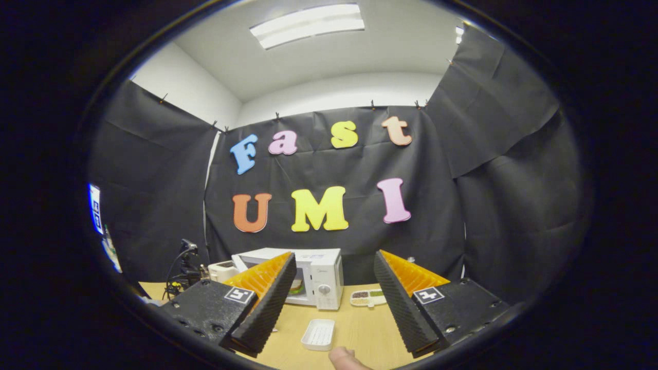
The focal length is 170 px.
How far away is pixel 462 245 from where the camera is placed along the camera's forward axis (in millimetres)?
685

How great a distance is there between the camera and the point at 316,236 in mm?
933

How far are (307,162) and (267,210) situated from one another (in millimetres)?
454

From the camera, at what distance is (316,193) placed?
102.9cm

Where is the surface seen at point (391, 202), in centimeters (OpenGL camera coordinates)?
(35.5, -9.2, -90.5)

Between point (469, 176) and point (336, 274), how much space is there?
864 mm

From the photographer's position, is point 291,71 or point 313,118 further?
point 291,71

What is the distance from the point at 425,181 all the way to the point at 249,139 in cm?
129.2

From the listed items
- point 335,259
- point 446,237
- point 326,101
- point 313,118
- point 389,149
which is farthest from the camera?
point 326,101

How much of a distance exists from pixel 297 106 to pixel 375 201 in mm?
1535

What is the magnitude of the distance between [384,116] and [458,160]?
659 mm

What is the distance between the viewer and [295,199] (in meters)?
1.034

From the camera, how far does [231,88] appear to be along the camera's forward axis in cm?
167.0

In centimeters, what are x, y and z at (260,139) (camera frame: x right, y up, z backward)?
(-54.0, 43.1, -113.4)

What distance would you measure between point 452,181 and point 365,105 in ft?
3.072

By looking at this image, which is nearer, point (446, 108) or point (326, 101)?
point (446, 108)

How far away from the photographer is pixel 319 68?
1691 mm

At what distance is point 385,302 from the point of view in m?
0.481

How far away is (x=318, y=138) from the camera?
44.99 inches

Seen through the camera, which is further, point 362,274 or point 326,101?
point 326,101

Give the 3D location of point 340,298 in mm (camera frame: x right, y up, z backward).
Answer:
(39, -500, -522)

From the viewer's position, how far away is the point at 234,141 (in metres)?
1.086

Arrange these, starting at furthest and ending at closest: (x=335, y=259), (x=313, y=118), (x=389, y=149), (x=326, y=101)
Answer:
1. (x=326, y=101)
2. (x=313, y=118)
3. (x=389, y=149)
4. (x=335, y=259)
